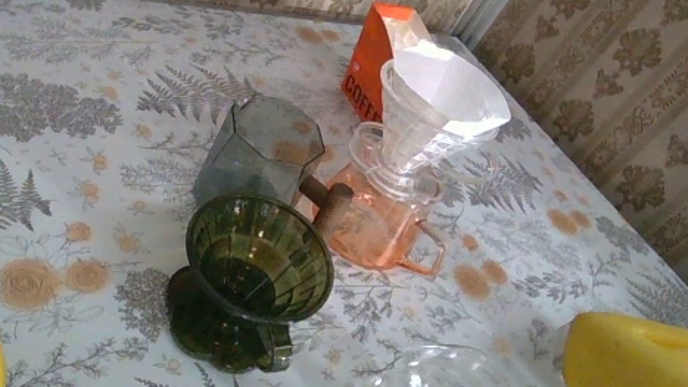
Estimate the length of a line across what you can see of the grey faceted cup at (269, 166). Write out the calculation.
True size ≈ 8.0 cm
Endpoints: (214, 139), (301, 182)
Size in pixels = √((301 − 214)² + (182 − 139)²) = 97 px
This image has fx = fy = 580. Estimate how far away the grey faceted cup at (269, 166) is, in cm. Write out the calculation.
Depth = focal length × true size / size in pixels = 580 × 8.0 / 97 = 47.8 cm
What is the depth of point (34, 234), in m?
0.426
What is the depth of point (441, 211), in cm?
63.3
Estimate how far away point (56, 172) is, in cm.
47.5
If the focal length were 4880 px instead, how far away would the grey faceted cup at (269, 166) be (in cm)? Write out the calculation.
Depth = focal length × true size / size in pixels = 4880 × 8.0 / 97 = 402.5 cm
